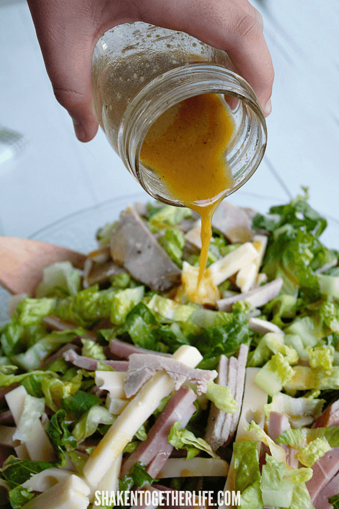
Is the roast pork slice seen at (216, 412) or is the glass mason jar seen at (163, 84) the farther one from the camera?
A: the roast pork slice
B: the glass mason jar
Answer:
A
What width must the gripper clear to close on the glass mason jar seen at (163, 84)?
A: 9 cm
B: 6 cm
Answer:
A
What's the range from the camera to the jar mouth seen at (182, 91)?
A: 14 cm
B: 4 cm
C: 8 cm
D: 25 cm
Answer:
D
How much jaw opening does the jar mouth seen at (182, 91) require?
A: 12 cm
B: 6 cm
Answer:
B
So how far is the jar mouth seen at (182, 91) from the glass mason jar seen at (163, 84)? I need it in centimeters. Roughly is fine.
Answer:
1 cm.
